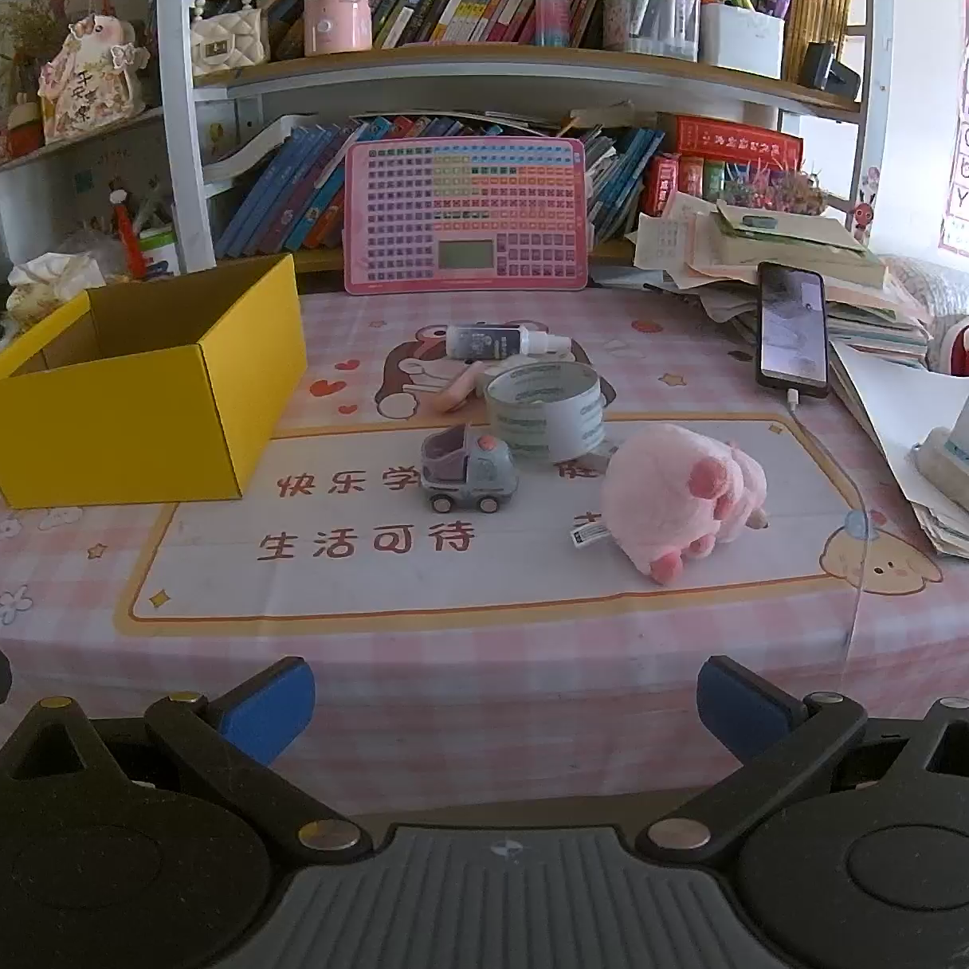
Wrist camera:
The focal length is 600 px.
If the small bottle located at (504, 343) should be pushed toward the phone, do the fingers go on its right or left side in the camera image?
Left.
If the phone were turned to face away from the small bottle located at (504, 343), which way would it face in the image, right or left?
Right.
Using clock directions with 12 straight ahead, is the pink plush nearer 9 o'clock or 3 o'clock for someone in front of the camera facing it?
9 o'clock.
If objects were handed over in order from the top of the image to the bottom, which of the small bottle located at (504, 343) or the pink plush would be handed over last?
The pink plush.
